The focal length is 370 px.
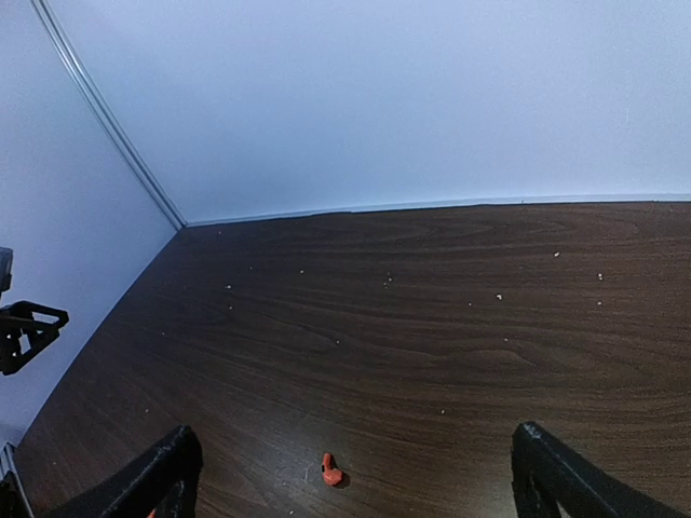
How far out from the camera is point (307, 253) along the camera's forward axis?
1.829ft

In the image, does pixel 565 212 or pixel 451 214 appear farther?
pixel 451 214

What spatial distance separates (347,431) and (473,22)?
45.4cm

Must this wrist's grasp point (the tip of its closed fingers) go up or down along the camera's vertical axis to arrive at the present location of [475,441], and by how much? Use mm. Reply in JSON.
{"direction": "down", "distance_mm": 96}

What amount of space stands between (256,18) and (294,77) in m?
0.11

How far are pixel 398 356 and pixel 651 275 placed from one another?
0.28 meters

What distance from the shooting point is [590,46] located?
301mm

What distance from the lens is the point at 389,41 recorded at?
0.40m

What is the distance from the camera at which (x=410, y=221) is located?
516mm

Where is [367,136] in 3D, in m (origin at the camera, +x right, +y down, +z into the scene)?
(0.024, -0.176, 0.516)

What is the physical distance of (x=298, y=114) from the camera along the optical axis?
537mm

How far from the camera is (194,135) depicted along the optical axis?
660mm

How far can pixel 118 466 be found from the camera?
36.2 cm

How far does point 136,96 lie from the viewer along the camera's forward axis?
2.113 feet

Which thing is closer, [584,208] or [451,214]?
[584,208]

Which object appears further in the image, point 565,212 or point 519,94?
point 565,212

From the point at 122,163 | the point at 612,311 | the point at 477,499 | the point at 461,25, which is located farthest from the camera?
the point at 122,163

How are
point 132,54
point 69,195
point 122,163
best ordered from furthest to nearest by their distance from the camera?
point 122,163, point 69,195, point 132,54

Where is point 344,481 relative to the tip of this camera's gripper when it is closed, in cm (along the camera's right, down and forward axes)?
(-0.7, 13.9, 18.3)

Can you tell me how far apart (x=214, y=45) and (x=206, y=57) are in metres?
0.03

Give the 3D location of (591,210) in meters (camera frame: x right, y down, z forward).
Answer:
(0.302, -0.058, 0.390)

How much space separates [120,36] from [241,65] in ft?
1.06

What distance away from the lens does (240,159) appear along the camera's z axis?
2.153 ft

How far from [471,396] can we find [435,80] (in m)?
0.36

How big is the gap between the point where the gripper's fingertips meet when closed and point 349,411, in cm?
25.4

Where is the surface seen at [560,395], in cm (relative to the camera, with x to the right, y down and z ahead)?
(17.6, 11.6, 25.7)

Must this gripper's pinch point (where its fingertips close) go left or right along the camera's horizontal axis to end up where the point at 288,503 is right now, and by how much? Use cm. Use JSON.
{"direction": "left", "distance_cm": 5.7}
